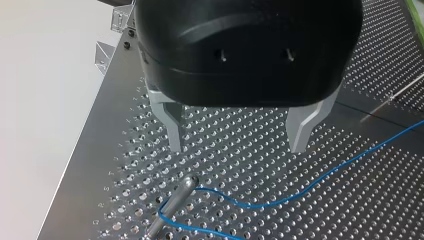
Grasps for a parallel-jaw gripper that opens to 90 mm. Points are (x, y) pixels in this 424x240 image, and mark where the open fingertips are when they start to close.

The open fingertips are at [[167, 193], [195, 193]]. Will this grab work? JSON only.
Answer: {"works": true}

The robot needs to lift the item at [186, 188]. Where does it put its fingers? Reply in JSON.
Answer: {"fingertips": [[162, 199], [200, 197]]}

